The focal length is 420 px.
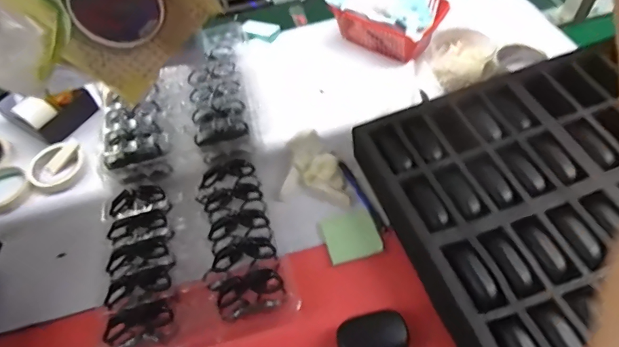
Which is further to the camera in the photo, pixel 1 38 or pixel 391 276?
pixel 391 276

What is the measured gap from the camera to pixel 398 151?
63.0 cm

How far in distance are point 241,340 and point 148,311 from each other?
0.124 metres

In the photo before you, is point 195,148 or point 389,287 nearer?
point 389,287

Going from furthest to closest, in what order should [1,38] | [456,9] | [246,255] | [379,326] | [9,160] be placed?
1. [456,9]
2. [9,160]
3. [246,255]
4. [379,326]
5. [1,38]

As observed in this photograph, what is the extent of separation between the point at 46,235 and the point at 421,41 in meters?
0.747

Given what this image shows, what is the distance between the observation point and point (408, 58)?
2.714 feet

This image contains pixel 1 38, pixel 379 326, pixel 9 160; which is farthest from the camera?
pixel 9 160

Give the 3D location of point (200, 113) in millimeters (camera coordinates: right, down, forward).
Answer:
(-182, -100, 702)

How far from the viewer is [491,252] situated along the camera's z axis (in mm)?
523

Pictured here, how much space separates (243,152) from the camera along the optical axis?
70.7 cm

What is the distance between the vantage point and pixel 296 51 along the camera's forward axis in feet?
2.911

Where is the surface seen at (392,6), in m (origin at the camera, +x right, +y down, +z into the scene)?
(0.168, -0.338, 0.849)

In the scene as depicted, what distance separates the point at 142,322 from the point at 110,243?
141 millimetres

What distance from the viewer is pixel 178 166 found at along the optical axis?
0.688 m

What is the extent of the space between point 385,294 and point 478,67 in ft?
1.447

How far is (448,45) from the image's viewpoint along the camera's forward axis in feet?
2.618

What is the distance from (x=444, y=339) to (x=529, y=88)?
423 mm

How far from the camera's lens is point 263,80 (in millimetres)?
837

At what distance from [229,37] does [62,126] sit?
0.359 meters

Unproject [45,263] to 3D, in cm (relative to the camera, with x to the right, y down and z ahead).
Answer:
(-41.7, 14.2, 66.4)

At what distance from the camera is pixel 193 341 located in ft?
1.774

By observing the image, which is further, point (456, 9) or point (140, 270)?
point (456, 9)
